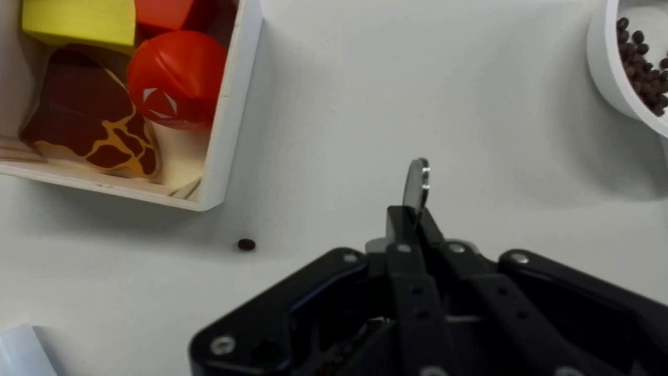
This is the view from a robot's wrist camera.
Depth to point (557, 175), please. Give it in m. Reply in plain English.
Roughly 0.293 meters from the viewpoint.
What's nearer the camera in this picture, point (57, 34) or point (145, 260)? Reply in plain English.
Point (57, 34) is closer.
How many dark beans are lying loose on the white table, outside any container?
There is one dark bean lying loose on the table.
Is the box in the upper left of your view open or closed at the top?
Open at the top.
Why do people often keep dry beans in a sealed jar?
A sealed jar keeps out moisture and insects, so the beans last longer.
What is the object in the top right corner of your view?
It is a white bowl holding small dark brown beans or beads.
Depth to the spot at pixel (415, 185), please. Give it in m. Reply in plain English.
Its depth is about 0.161 meters.
